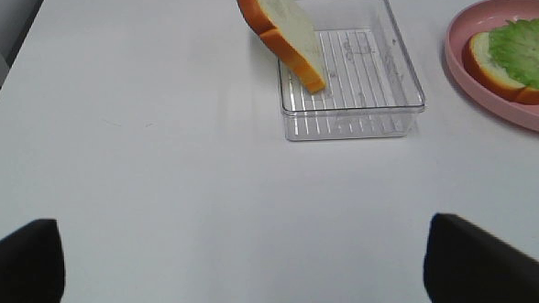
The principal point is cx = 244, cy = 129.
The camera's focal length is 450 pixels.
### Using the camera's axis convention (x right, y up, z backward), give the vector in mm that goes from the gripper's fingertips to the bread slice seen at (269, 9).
(24, 147, -314)

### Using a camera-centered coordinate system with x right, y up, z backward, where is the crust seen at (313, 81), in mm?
(74, 51, -477)

